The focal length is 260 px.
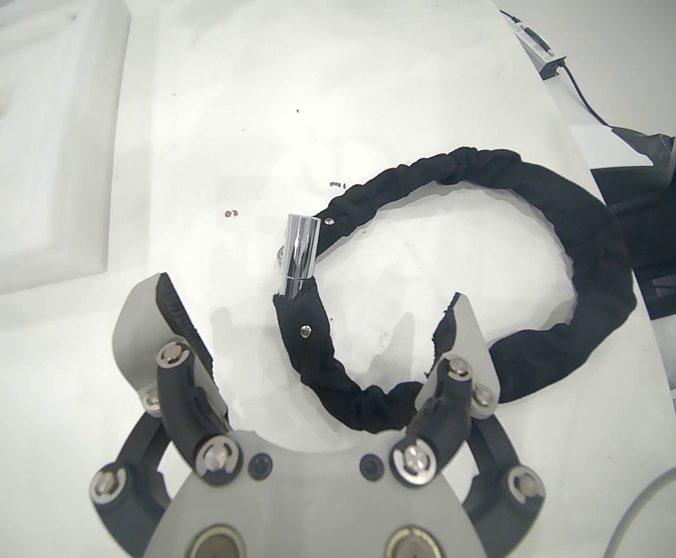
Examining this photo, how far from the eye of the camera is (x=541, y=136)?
21.7cm

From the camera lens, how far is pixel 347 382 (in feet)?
0.458

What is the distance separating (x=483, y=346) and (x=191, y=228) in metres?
0.186

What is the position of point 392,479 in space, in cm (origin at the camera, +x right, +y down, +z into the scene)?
(1.2, 4.4, 5.6)

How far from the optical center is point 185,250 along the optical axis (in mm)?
172

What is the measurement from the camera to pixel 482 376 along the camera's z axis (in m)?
0.088

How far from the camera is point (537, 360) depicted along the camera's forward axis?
0.486ft

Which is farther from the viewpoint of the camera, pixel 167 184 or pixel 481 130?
pixel 481 130

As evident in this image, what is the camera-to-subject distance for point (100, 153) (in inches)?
7.19

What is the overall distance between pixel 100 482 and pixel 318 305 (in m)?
0.108

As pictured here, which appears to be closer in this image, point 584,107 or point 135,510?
point 135,510

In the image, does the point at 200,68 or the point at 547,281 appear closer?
the point at 547,281

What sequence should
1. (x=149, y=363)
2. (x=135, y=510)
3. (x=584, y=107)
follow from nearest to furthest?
(x=135, y=510) → (x=149, y=363) → (x=584, y=107)

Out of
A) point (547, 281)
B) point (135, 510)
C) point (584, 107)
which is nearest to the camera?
point (135, 510)

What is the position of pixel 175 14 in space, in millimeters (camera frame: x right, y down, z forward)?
(-168, -277, 241)

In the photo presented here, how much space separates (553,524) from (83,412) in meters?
0.288

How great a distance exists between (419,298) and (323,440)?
0.340 feet

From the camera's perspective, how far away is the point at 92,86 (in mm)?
182

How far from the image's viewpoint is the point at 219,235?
0.578 feet

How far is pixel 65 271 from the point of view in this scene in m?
0.151

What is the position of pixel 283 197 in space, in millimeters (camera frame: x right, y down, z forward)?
(-39, -59, 187)

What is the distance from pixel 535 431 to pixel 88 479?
26.7 centimetres

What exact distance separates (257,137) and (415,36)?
0.612ft
